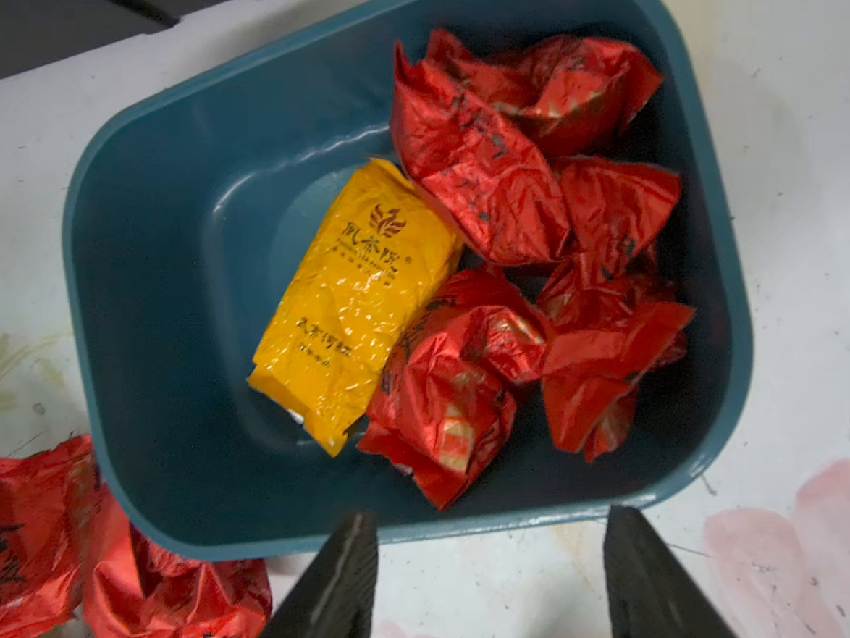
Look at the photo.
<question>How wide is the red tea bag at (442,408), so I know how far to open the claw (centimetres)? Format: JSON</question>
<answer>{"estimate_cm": 5.2}</answer>
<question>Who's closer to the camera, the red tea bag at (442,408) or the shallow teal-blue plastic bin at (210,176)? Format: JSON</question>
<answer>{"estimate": "red tea bag"}</answer>
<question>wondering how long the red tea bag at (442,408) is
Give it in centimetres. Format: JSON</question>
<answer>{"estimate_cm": 7.3}</answer>
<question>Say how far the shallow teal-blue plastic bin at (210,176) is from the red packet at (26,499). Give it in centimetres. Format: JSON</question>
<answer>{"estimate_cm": 18.2}</answer>
